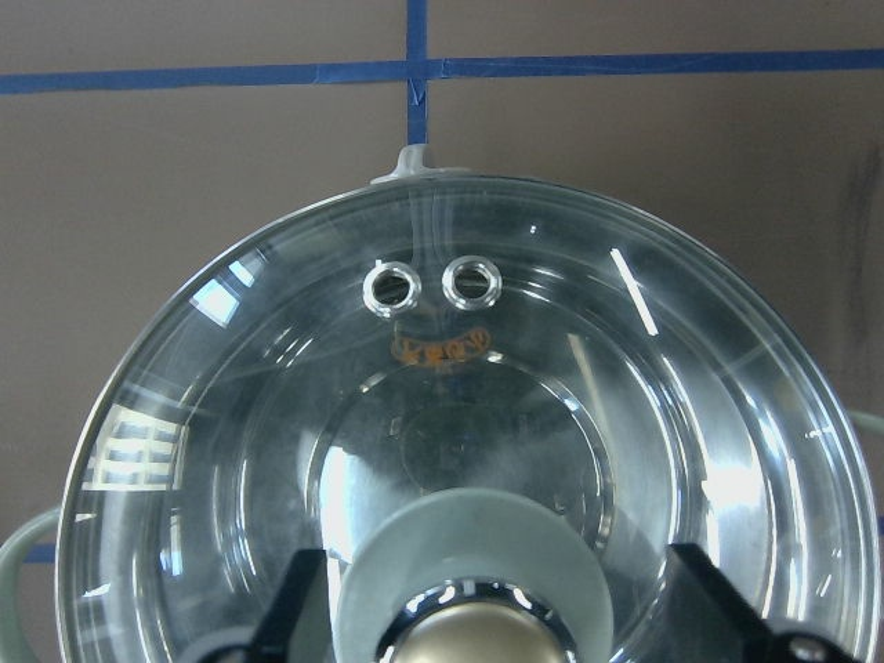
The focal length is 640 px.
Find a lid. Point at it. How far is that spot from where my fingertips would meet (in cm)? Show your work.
Where the fingertips would meet: at (493, 567), depth ≈ 16.0 cm
Lid: at (535, 390), depth ≈ 28.3 cm
Forward = object depth − fingertip depth = 28.3 − 16.0 = 12.3 cm
Right of the fingertips ≈ 2.7 cm
Down from the fingertips ≈ -3.2 cm
Total distance = √(forward² + right² + down²) = √(12.3² + 2.7² + (-3.2)²) = 13.0 cm
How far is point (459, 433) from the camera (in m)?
0.286
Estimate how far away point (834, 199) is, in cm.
32.1
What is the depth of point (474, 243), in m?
0.207
